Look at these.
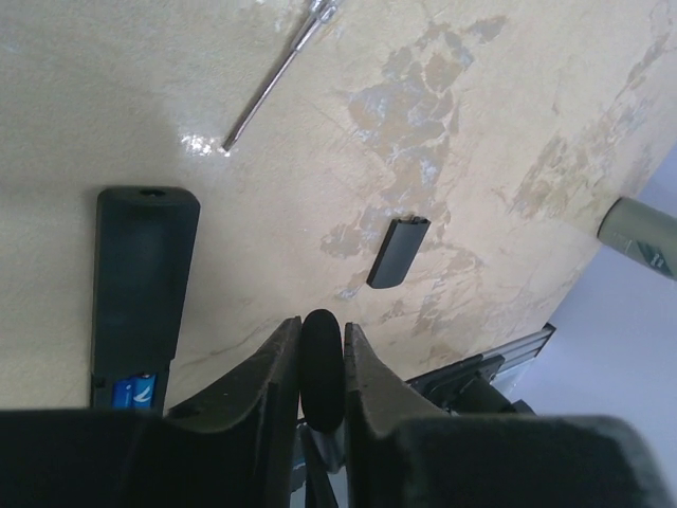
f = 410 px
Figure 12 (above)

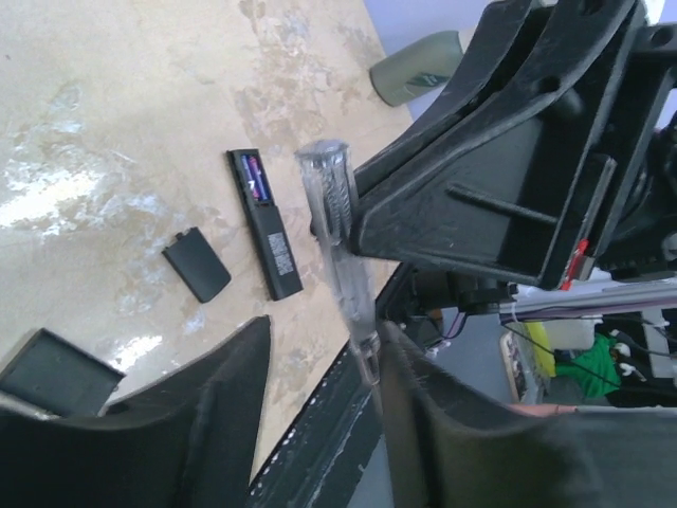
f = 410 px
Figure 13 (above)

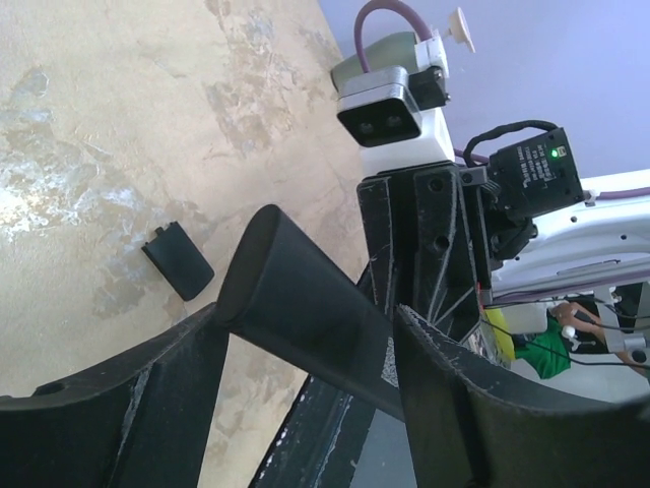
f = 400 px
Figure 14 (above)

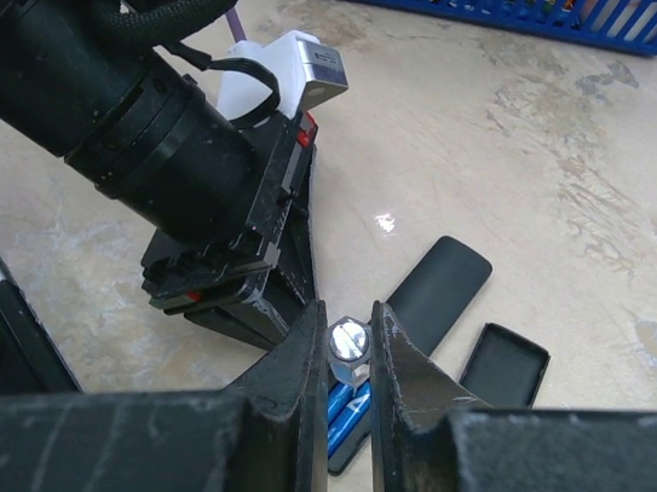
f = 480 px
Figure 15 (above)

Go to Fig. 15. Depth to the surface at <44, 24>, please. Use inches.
About 6.0 inches
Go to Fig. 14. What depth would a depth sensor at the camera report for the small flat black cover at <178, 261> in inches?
About 12.2 inches
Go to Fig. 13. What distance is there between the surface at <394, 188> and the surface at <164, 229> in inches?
About 10.7 inches
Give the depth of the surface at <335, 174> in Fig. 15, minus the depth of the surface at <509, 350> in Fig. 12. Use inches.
-13.4 inches
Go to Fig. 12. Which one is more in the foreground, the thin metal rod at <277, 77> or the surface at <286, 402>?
The surface at <286, 402>
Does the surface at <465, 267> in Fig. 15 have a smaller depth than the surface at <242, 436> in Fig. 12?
No
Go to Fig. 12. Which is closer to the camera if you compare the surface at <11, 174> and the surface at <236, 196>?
The surface at <11, 174>
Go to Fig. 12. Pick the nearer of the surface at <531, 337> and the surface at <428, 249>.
The surface at <428, 249>
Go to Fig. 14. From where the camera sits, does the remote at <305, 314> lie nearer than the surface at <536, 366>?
Yes
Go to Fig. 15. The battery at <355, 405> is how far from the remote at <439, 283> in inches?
About 3.4 inches
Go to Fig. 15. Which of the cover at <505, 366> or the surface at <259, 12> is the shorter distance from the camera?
The cover at <505, 366>
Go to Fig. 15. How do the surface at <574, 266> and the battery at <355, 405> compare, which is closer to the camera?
The battery at <355, 405>
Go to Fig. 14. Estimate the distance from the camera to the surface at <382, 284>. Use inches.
About 8.9 inches
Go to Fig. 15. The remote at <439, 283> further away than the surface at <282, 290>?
Yes
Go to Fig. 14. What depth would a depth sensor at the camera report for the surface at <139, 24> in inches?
About 13.5 inches
